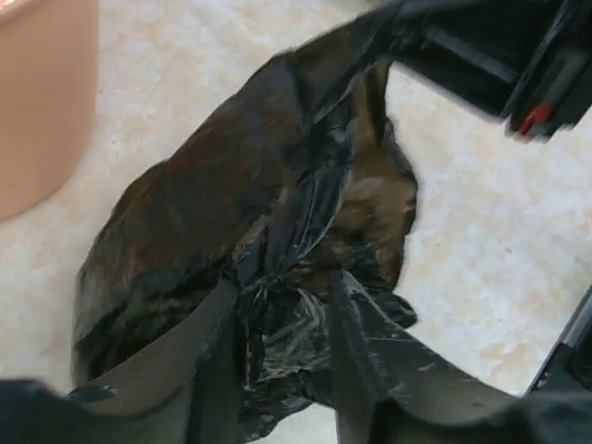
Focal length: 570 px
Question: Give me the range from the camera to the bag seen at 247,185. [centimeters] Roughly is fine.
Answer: 22

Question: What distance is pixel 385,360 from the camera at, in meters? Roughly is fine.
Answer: 0.09

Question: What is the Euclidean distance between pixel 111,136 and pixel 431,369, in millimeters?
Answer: 465

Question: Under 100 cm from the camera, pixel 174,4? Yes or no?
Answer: Yes.

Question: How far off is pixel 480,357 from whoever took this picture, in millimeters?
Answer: 505

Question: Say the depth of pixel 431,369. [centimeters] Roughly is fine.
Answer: 8

